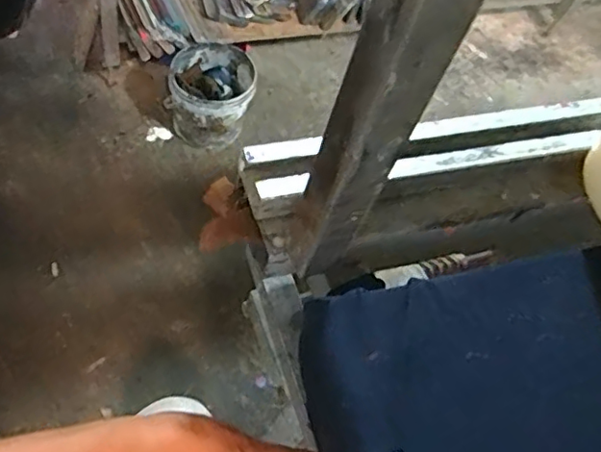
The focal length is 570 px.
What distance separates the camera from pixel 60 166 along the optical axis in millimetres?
1450

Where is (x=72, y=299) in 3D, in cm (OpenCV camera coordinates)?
(-52.1, 16.9, 125.9)

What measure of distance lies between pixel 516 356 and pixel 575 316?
0.059 metres

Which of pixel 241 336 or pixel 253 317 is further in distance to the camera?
pixel 241 336

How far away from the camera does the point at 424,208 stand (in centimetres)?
49.1

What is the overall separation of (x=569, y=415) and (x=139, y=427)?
276mm

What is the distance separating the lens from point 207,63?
1.528 meters

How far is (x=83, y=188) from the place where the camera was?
4.680 ft

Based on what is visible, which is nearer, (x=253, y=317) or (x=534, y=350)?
(x=534, y=350)

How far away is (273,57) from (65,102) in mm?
717

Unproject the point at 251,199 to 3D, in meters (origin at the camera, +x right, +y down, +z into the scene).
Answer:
(-0.040, -0.021, 0.446)

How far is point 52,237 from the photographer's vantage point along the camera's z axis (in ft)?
4.431

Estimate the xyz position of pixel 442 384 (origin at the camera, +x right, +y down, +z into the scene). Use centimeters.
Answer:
(8.8, 10.0, 40.8)

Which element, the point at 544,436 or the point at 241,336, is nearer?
the point at 544,436

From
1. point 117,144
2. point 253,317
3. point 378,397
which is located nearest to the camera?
point 378,397

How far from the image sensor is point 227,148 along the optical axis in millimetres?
1617

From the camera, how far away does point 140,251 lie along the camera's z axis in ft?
4.447

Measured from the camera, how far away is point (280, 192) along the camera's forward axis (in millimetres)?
421

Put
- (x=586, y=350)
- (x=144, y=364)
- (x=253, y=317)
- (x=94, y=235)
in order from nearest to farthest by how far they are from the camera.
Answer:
(x=586, y=350) < (x=253, y=317) < (x=144, y=364) < (x=94, y=235)

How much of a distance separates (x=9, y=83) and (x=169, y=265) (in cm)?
76.9

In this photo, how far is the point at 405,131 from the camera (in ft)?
0.962

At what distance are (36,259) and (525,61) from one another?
1781mm

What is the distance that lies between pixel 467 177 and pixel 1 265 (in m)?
1.176
